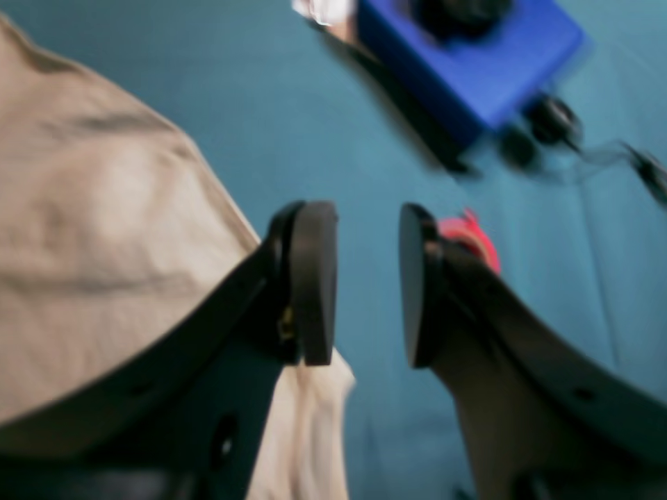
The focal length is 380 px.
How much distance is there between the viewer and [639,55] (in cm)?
27.4

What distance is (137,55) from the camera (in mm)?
247

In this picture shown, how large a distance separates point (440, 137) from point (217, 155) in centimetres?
14.4

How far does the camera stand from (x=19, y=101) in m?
0.238

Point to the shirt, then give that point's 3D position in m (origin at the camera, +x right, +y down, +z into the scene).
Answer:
[58, 209], at (-0.156, -0.023, 0.231)

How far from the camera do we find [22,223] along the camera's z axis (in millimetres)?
229

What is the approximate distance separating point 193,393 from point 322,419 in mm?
179

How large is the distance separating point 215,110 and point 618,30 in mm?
307

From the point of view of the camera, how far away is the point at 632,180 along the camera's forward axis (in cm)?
25.9

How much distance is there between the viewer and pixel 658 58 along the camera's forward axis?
27.5 cm

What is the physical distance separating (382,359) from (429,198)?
0.107 metres

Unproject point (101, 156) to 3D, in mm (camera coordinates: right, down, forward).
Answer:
(-135, -55, 235)

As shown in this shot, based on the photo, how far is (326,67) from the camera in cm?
25.4

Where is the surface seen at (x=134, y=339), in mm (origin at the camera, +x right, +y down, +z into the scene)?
(-110, 50, 221)

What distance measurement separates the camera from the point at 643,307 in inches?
9.71
